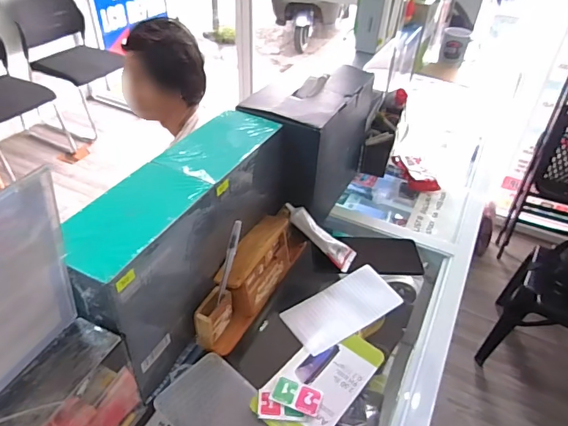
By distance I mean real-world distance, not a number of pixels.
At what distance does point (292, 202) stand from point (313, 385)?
0.263m

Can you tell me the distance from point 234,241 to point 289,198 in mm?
167

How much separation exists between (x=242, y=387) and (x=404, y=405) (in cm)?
18.8

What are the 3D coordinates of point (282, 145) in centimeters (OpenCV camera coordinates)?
(-0.2, -9.5, 61.6)

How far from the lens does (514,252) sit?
6.952 feet

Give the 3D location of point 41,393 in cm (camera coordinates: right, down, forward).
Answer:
(-19.4, 14.4, 35.0)

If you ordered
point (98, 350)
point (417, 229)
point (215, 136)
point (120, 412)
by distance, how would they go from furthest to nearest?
point (417, 229)
point (215, 136)
point (120, 412)
point (98, 350)

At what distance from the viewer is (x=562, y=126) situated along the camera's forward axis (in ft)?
6.129

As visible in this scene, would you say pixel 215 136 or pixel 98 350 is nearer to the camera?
pixel 98 350

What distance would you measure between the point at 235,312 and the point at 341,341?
0.465ft

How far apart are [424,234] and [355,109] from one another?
241 mm

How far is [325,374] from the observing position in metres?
0.523

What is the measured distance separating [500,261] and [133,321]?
212.6cm

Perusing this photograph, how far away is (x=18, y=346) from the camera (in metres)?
0.345

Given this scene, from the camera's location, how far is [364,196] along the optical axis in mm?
1211

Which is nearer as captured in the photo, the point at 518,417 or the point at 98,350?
the point at 98,350

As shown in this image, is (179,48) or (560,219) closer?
(179,48)

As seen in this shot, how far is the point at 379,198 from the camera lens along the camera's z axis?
1.218 metres

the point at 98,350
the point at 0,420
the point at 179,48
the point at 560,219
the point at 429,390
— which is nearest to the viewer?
the point at 0,420

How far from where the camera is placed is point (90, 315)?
1.342 feet

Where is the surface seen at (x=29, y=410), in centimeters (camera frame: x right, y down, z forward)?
(-19.6, 15.2, 33.6)

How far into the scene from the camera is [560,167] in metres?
2.047

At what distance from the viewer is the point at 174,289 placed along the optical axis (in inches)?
19.03
